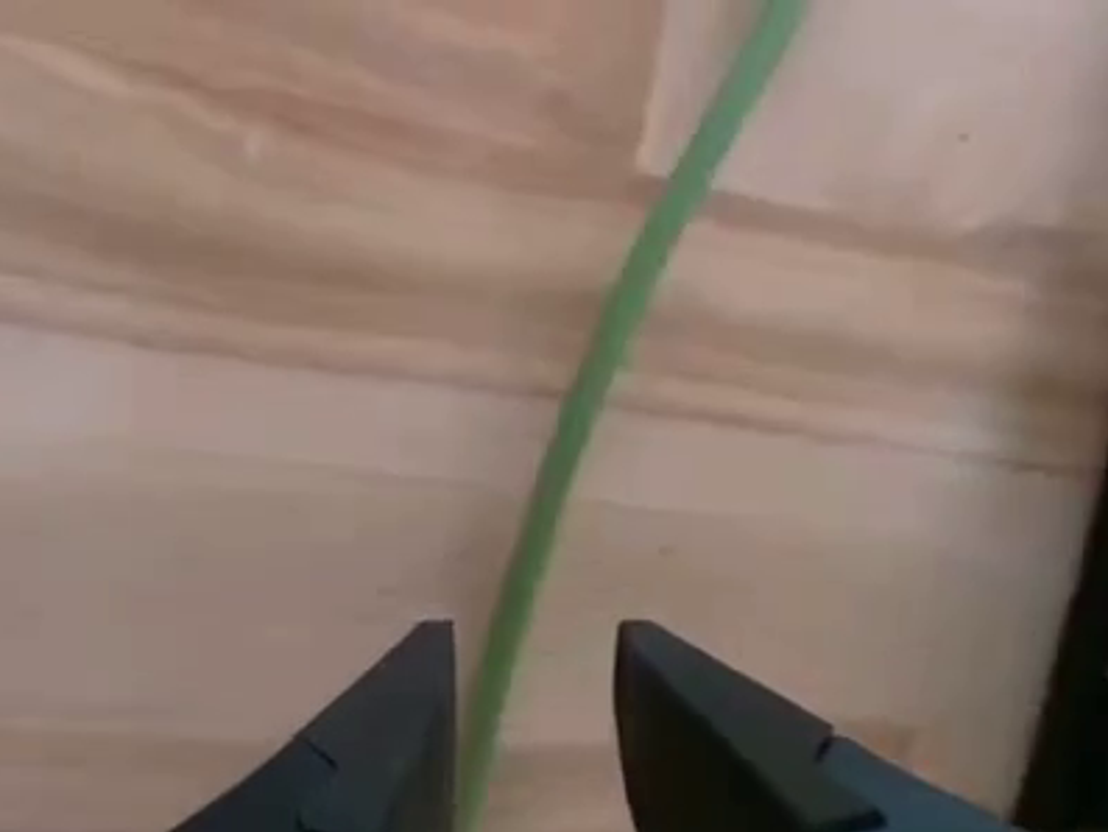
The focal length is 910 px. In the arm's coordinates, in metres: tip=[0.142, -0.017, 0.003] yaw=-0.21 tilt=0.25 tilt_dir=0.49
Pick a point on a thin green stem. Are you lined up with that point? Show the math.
Thin green stem: pixel (598, 367)
Spot straight below the gripper: (497, 592)
Gap right in the image: about 0.014 m
Gap up in the image: about 0.033 m
Image right, in the arm's axes = (cos(yaw), sin(yaw)) = (cos(-0.21), sin(-0.21)) = (0.978, -0.208)
Image up, in the arm's axes = (-sin(yaw), cos(yaw)) = (0.208, 0.978)
Move = gap right * image right + gap up * image up = 0.014 * (0.978, -0.208) + 0.033 * (0.208, 0.978) = (0.021, 0.029) m
Target = tip + move = (0.142, -0.017) + (0.021, 0.029) = (0.163, 0.012) m
Length of the move = sqrt(0.021^2 + 0.029^2) = 0.036 m
Lined up (within 0.02 m)? 0.036 >= 0.02, so no
